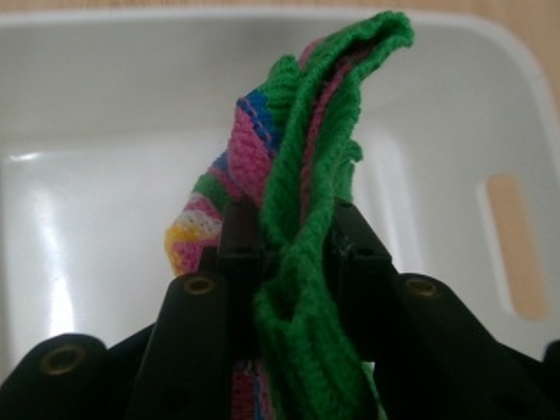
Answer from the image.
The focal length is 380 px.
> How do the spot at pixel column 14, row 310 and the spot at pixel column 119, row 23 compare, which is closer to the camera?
The spot at pixel column 119, row 23.
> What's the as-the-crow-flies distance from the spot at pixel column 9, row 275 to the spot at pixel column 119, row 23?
141 millimetres.
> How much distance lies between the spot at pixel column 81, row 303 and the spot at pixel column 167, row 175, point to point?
83 millimetres.
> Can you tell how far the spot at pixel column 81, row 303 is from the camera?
192 millimetres.
